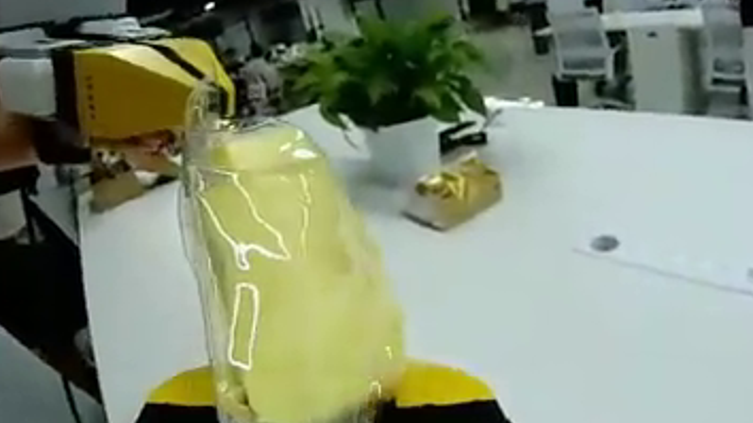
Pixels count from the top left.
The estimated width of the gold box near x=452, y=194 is 8.6 cm.
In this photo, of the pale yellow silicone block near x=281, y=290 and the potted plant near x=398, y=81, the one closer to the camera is the pale yellow silicone block.
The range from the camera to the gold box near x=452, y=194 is 65.6 cm.
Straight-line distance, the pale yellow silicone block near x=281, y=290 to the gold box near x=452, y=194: 60.1 cm.
